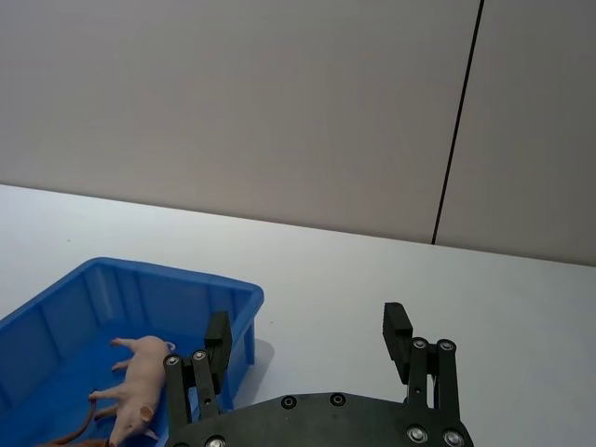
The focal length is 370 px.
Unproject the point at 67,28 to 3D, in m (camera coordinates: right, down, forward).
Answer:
(-0.325, -0.278, 0.515)

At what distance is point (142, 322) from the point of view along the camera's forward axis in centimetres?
36.1

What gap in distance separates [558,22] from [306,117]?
11.58 inches

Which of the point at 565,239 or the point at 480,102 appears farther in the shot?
the point at 565,239

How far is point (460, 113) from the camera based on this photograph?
452 mm

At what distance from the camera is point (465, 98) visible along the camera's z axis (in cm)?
44.0

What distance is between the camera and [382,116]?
1.557 feet

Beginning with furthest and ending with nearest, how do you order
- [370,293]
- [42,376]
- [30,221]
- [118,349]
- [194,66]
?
[30,221]
[194,66]
[370,293]
[118,349]
[42,376]

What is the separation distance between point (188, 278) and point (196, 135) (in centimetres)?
29.0

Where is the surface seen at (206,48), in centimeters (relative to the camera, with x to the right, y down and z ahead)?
(-12.0, -23.3, 48.5)

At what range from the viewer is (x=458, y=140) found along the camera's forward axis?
463 millimetres

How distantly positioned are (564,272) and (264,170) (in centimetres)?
42.2

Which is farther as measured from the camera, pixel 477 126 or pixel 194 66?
pixel 194 66

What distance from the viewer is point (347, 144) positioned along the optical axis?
50.2cm

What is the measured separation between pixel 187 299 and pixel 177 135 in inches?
12.22

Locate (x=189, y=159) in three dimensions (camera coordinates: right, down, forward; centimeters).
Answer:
(-16.6, -10.0, 57.0)

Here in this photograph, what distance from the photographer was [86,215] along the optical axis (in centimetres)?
58.2

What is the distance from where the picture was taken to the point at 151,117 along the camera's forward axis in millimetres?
551

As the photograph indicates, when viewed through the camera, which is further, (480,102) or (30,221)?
(30,221)

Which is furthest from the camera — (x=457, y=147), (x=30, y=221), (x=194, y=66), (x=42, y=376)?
(x=30, y=221)

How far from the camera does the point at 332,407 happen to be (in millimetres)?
102

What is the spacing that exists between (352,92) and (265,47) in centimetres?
12.6

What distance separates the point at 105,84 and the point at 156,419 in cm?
48.0
